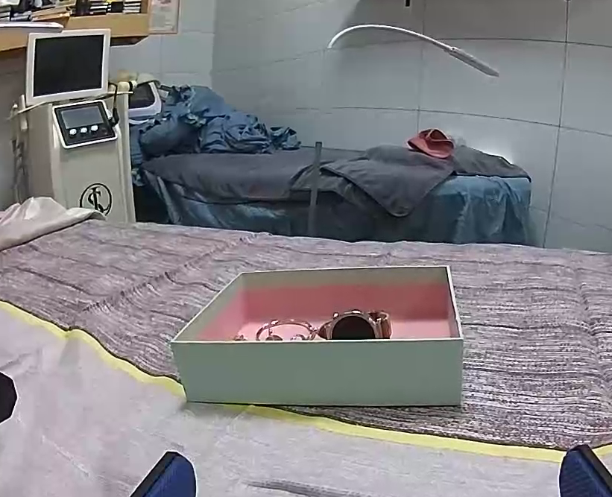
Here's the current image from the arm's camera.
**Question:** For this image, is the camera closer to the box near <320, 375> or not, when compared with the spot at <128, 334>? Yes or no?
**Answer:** Yes

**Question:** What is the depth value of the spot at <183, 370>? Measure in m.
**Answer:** Approximately 0.308m

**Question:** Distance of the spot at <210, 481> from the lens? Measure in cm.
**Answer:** Approximately 22.5cm

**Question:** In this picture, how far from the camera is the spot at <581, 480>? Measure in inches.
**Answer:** Approximately 3.1in

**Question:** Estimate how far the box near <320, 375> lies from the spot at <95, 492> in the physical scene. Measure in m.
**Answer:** Approximately 0.161m

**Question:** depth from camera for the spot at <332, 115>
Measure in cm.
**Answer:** Approximately 212.2cm

